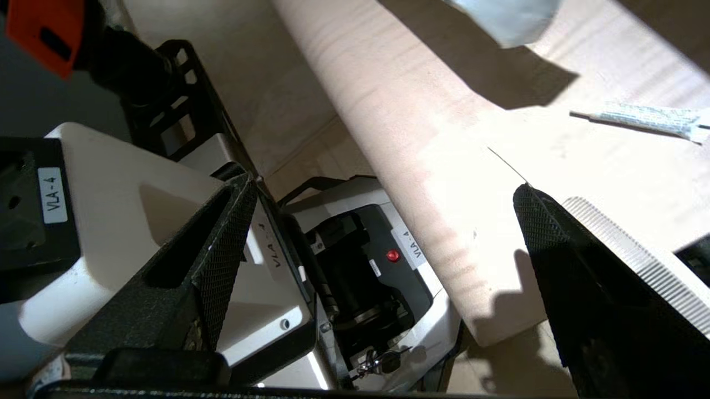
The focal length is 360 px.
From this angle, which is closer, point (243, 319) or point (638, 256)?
point (638, 256)

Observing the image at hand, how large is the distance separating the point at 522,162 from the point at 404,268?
541 millimetres

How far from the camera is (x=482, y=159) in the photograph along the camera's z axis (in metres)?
0.258

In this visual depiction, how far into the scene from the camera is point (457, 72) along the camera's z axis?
0.280 m

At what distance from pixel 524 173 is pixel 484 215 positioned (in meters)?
0.039

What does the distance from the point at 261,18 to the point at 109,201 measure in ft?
4.682

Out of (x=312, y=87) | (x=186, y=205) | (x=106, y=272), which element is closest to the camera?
(x=106, y=272)

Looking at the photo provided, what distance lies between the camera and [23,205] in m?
0.202

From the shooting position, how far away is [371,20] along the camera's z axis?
1.057ft

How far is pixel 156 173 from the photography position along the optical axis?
0.305 meters

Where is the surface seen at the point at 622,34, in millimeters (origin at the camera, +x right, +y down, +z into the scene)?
(180, -112, 240)

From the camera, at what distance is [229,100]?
141.7 cm

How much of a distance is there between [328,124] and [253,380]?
932 millimetres

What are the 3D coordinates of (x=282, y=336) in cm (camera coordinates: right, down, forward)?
(-8.1, 15.1, 39.3)

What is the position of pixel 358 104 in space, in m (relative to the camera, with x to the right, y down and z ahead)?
(0.002, -0.083, 0.313)

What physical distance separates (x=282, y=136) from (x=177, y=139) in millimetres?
749

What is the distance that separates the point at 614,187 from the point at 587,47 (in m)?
0.101

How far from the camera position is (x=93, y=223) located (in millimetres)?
218

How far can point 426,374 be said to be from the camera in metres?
0.720

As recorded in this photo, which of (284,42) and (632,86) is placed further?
(284,42)

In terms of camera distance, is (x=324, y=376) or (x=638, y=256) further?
(x=324, y=376)

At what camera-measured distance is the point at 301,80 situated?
1289mm

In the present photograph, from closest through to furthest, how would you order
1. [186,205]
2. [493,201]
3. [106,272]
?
[106,272] < [493,201] < [186,205]
